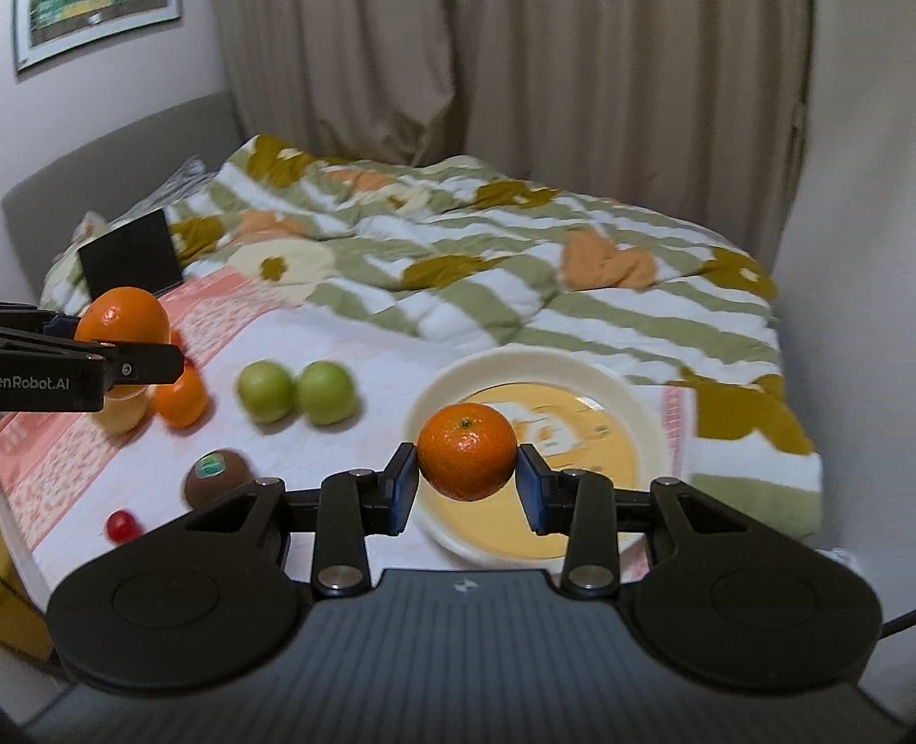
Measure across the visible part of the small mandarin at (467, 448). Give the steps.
Physical size ≈ 3.3 cm
Opposite edges: (460, 402), (476, 501)
Size in the image = √((476 - 460)² + (501 - 402)²) = 100 px
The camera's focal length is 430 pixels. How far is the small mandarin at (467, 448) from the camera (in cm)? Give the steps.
Depth = focal length · physical size / size in the image = 430 · 3.3 / 100 = 14.2 cm
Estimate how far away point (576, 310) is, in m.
0.80
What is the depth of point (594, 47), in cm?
101.5
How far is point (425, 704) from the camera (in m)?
0.03
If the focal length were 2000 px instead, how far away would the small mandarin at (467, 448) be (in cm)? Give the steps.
Depth = focal length · physical size / size in the image = 2000 · 3.3 / 100 = 66.0 cm
